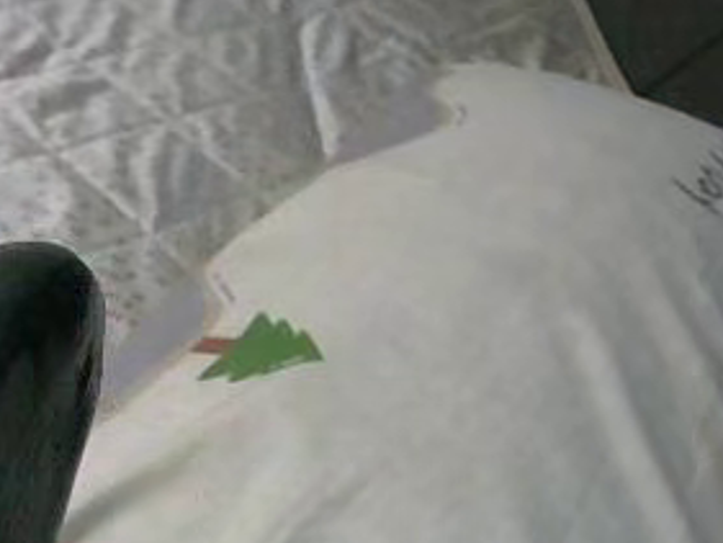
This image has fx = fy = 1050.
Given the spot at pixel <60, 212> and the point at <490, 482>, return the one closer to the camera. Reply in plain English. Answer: Pretty sure it's the point at <490, 482>.
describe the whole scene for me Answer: White cloth with a green tree and some dark handwriting-like marks is spread over a wrinkled, silvery quilted surface. A dark rounded finger, likely the gripper's, comes in at the lower left. The top right corner shows a dark area beyond the quilted surface.
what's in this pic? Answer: A piece of white fabric with a green tree on it, lying on a shiny quilted surface, with a dark rounded gripper finger at the left edge.
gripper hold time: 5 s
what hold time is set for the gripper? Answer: 5 s
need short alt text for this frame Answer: White cloth with a green tree design on a silvery quilted surface.
